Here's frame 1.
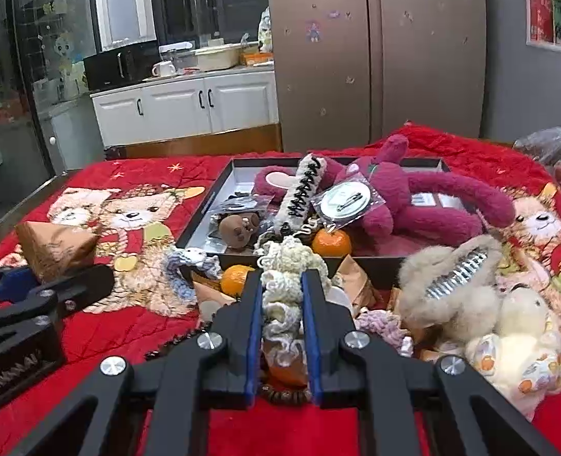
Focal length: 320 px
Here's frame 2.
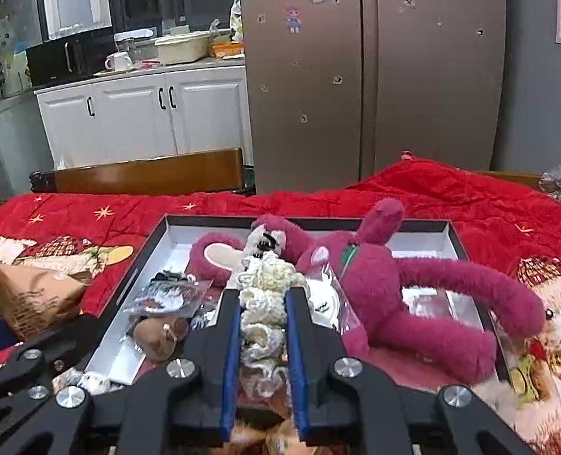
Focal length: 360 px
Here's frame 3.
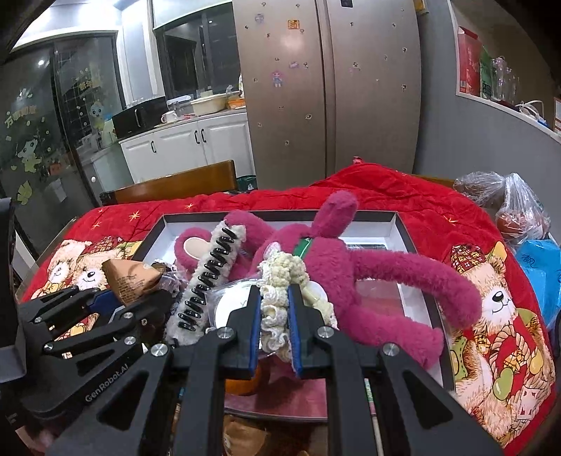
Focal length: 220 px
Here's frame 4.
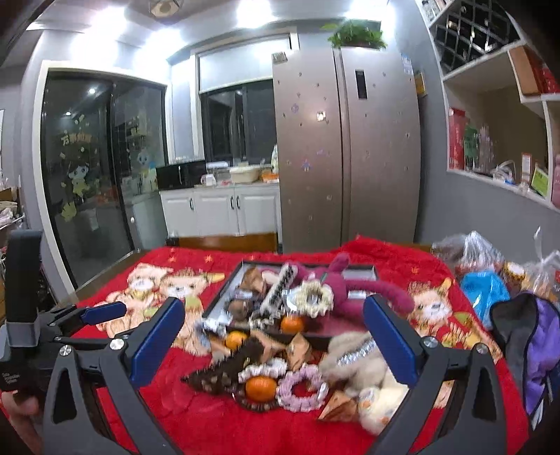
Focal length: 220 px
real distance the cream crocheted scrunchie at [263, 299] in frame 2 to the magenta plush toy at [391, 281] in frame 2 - 6.6 inches
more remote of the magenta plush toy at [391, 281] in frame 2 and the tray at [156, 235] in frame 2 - the tray
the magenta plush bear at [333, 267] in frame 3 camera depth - 5.9 inches
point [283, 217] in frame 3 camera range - 10.0 inches
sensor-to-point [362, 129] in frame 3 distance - 35.9 inches
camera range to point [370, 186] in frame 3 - 13.0 inches
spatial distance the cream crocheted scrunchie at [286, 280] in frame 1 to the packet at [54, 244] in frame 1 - 4.7 inches
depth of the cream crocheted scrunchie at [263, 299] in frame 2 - 4.6 inches
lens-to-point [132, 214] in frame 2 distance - 18.3 inches
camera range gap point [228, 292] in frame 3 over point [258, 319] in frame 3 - 2.6 inches
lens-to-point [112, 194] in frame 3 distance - 19.8 inches
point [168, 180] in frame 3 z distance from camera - 20.5 inches
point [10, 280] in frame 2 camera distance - 5.2 inches
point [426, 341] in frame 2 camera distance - 9.3 inches
